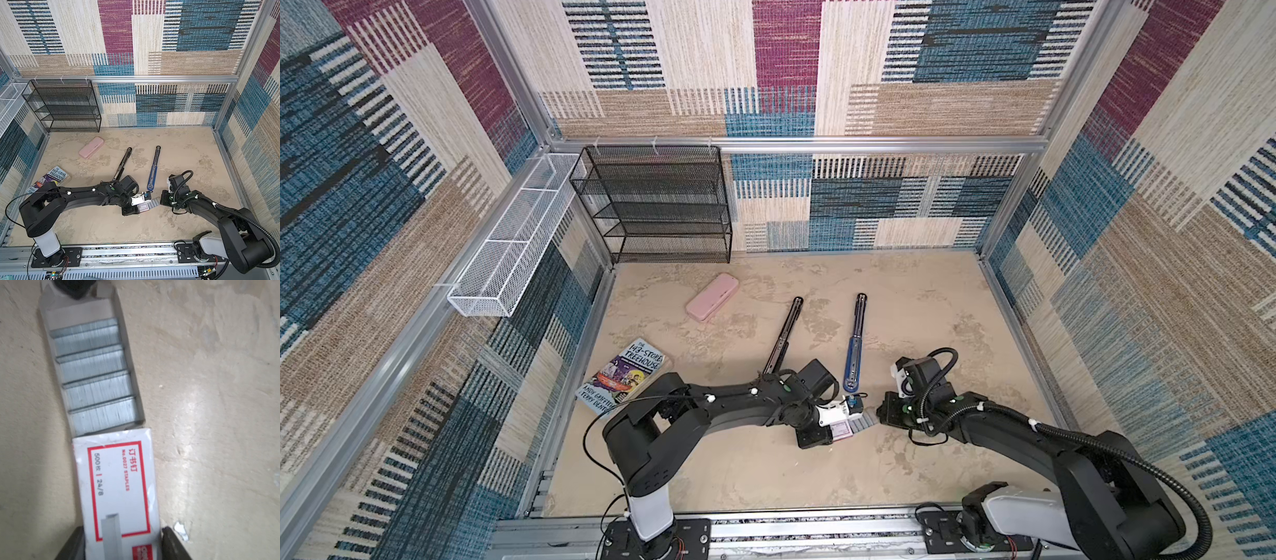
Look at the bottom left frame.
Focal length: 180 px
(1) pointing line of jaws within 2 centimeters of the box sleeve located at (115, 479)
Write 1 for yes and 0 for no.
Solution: 0
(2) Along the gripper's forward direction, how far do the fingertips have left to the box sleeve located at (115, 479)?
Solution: 0.005 meters more.
